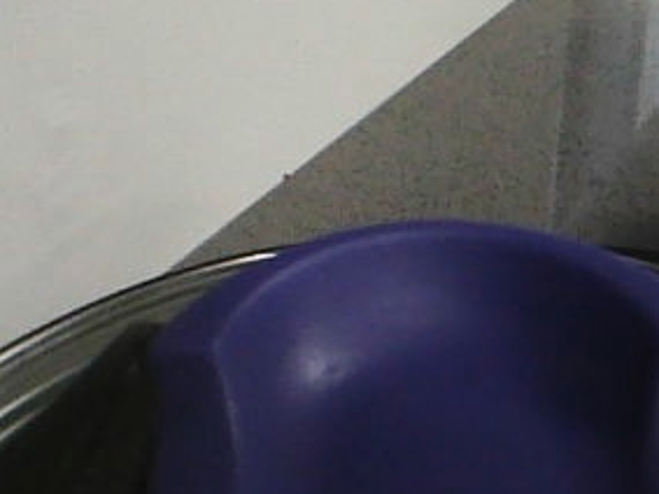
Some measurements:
| pixel 45,145 distance from viewpoint | 43.1 cm |
| pixel 306,22 distance from viewpoint | 54.2 cm |
| pixel 199,413 distance from viewpoint | 10.3 cm |
| pixel 229,408 distance from viewpoint | 10.3 cm |
| pixel 12,108 distance from viewpoint | 41.2 cm |
